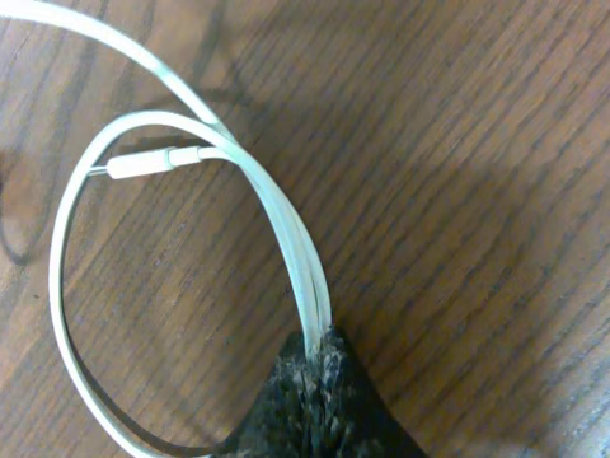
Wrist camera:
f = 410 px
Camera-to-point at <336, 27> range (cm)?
9.7
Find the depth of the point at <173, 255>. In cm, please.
11.4
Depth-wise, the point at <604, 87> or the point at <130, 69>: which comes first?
point at <604, 87>
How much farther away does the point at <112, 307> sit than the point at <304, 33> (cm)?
2.1
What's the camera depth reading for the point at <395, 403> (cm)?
9.1
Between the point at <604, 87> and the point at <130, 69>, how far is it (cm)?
11.8
